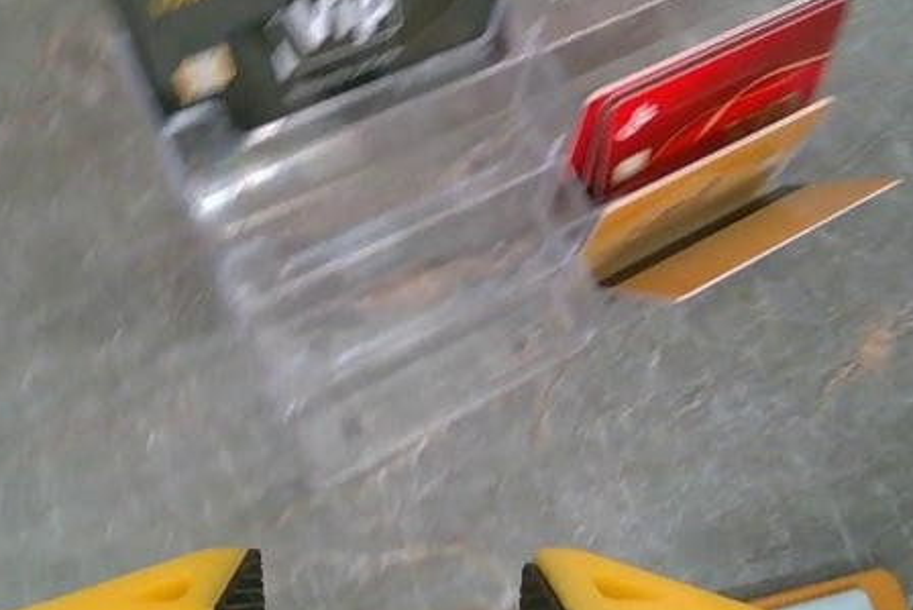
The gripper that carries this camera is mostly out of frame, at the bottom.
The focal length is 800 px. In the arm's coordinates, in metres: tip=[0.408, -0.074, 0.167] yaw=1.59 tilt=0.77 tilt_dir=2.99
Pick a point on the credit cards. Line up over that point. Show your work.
Credit cards: at (708, 84)
Going straight down, the gripper lands at: (314, 558)
Gap right in the image ≈ 0.101 m
Gap up in the image ≈ 0.124 m
Image right, in the arm's axes = (cos(yaw), sin(yaw)) = (cos(1.59), sin(1.59)) = (-0.019, 1.000)
Image up, in the arm's axes = (-sin(yaw), cos(yaw)) = (-1.000, -0.019)
Move = gap right * image right + gap up * image up = 0.101 * (-0.019, 1.000) + 0.124 * (-1.000, -0.019) = (-0.126, 0.099) m
Target = tip + move = (0.408, -0.074) + (-0.126, 0.099) = (0.282, 0.025) m
Distance to move = sqrt((-0.126)^2 + 0.099^2) = 0.160 m
Lined up to begin with (within 0.02 m)? 0.160 >= 0.02, so no
